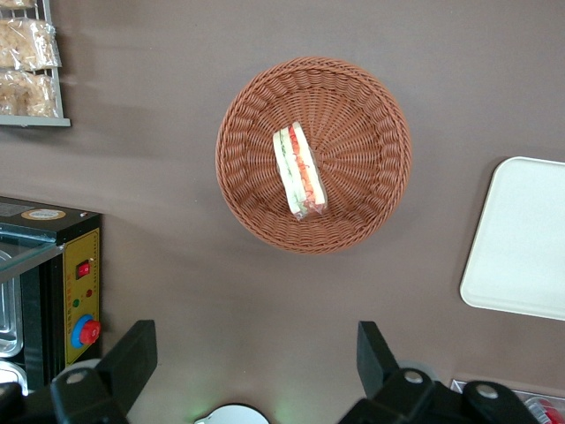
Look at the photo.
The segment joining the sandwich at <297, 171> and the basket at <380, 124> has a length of 16 cm.
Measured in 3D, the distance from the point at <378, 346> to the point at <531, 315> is 64 cm.
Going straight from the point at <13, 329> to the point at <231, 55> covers 55 cm.
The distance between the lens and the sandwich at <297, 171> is 48 cm.
